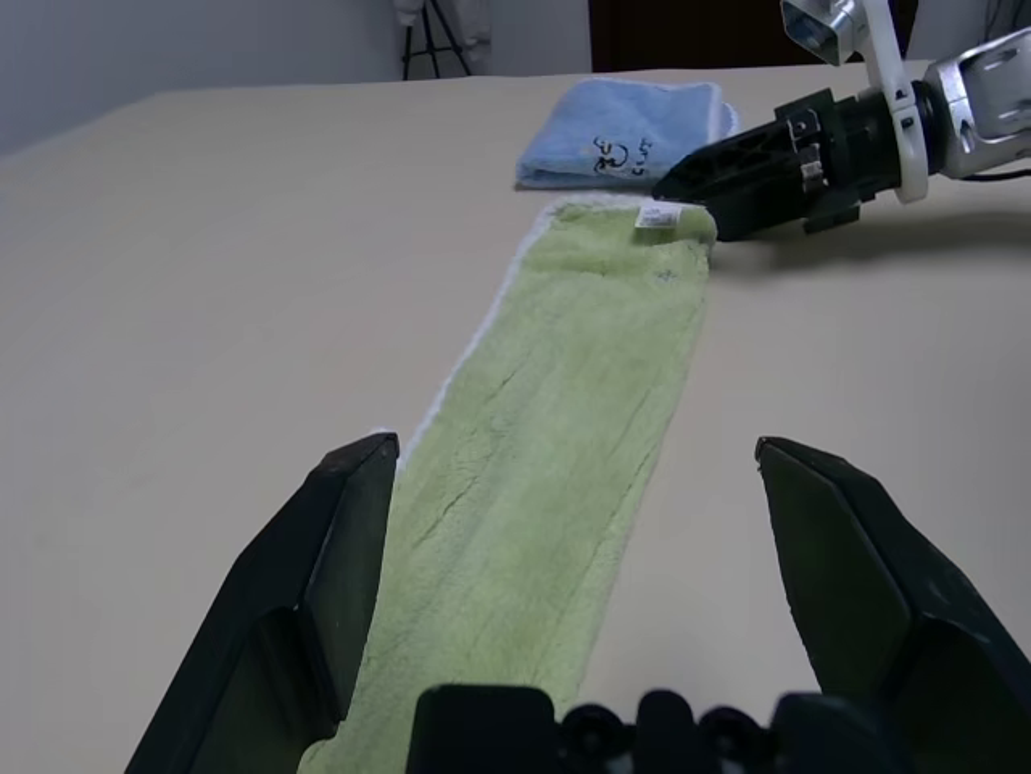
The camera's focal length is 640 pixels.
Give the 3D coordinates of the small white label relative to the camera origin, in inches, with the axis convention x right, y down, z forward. (3.5, -4.6, 15.9)
